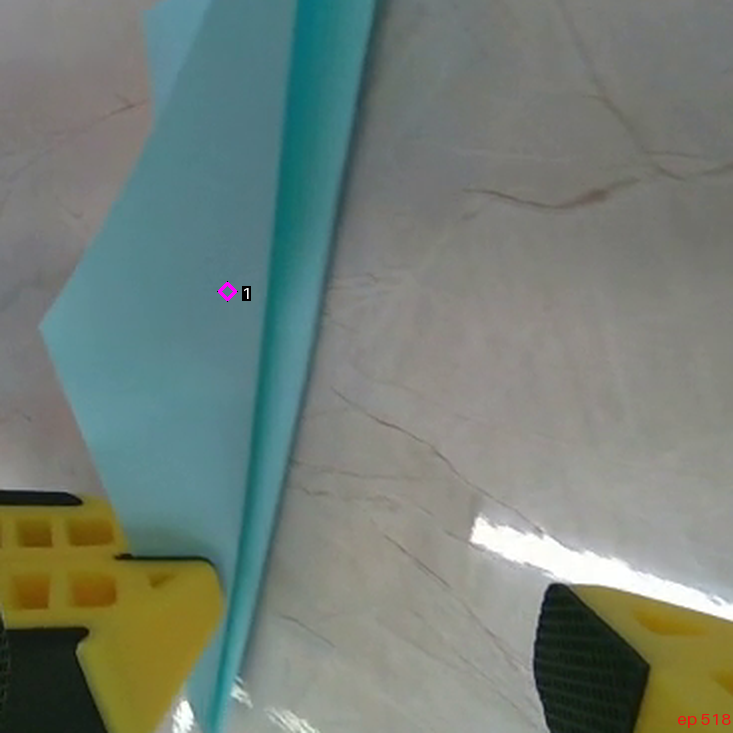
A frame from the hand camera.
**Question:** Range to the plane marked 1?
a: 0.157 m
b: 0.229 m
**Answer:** a

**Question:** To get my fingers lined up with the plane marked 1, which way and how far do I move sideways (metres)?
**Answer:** 0.008 m left

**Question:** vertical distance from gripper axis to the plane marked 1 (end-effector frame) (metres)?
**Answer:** 0.010 m up

